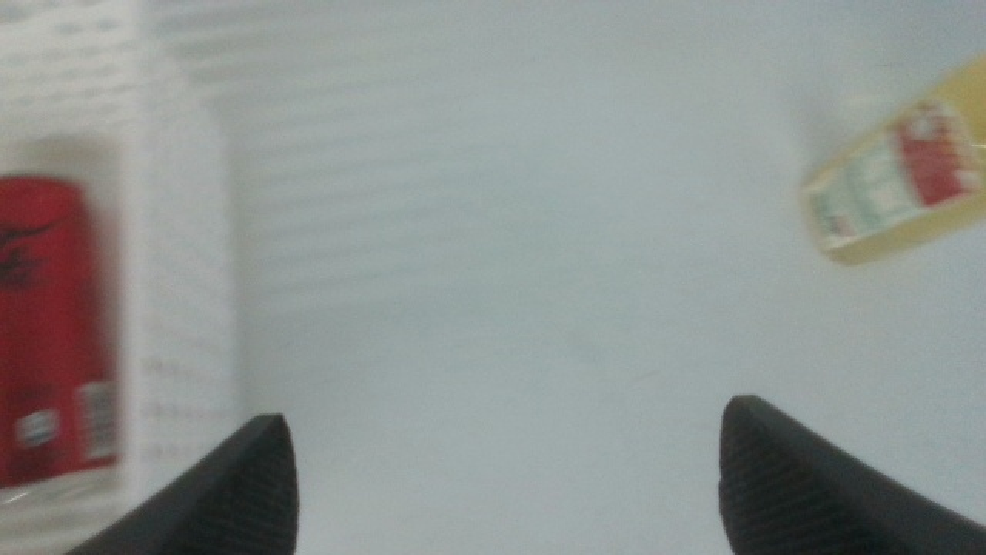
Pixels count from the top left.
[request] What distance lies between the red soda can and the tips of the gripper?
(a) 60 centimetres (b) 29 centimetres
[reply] b
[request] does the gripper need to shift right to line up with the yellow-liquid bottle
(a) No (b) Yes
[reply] b
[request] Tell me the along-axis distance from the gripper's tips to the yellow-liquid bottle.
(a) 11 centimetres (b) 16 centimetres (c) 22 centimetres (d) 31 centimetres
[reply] c
